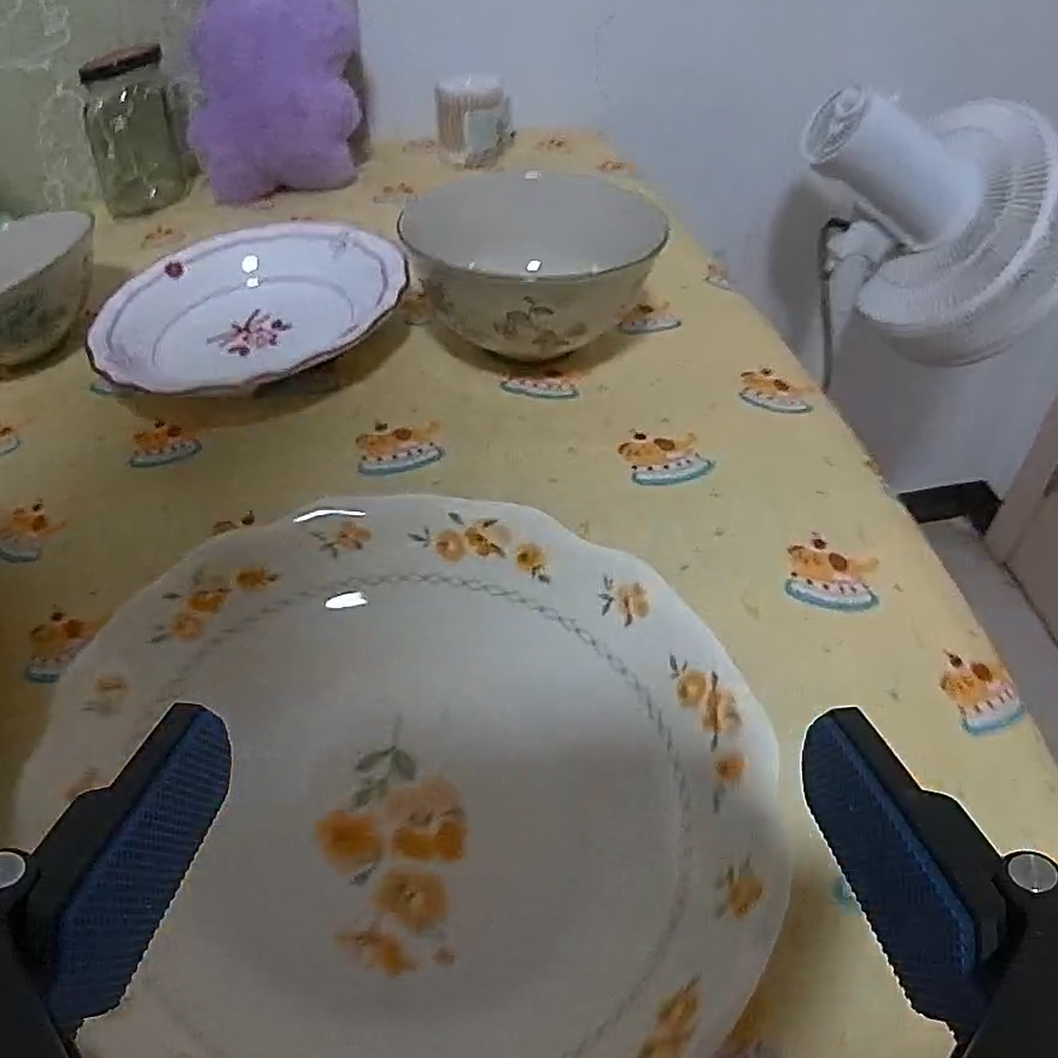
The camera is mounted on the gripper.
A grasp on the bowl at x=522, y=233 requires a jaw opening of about 0.098 m.
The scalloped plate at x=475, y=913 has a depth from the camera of 0.181 m.
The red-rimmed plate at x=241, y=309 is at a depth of 0.402 m.
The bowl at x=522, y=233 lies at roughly 0.377 m from the camera.
